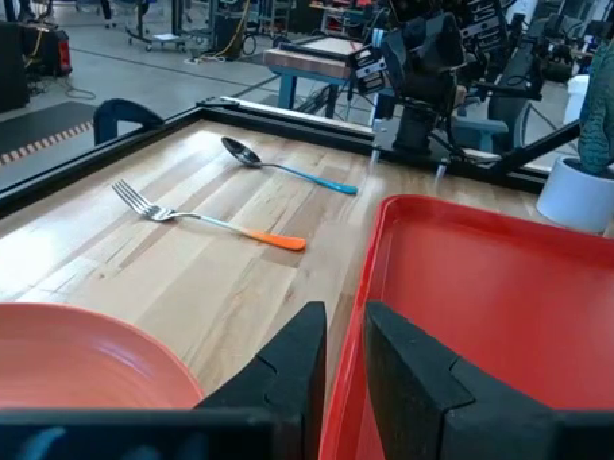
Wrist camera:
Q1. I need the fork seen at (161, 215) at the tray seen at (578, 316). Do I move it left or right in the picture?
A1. right

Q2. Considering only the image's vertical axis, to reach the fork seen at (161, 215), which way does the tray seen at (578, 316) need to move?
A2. up

